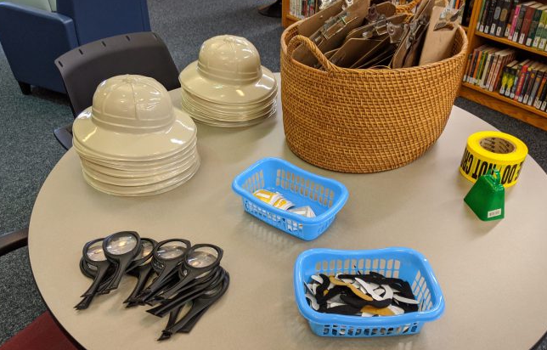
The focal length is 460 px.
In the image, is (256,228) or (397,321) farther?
(256,228)

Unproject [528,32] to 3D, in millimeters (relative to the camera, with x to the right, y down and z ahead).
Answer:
(1481, -826, 2666)

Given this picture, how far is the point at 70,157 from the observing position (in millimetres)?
1244

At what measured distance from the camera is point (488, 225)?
1021 mm

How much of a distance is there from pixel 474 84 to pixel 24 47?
2.91 meters

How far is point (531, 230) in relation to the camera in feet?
3.29

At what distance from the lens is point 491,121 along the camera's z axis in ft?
9.50

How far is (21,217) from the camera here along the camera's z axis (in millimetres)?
2129

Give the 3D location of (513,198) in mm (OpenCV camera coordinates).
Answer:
(571, 56, 1097)

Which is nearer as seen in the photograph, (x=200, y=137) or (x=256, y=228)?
(x=256, y=228)

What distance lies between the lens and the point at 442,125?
117 centimetres

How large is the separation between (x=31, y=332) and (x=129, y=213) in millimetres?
367

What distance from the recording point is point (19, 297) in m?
1.78

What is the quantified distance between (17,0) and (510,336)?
3959 millimetres

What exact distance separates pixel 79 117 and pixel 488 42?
2803mm

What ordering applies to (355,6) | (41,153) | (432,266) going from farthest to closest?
(41,153), (355,6), (432,266)

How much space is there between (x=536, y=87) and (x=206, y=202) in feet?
8.06

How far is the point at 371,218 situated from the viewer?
1039 mm

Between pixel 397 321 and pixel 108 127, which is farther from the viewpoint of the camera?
pixel 108 127

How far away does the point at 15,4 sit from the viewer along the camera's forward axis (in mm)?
2761

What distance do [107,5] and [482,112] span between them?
2447mm

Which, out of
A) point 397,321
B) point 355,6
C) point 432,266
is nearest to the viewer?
point 397,321

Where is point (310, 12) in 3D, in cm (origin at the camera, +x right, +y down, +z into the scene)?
(33, -144, 406)
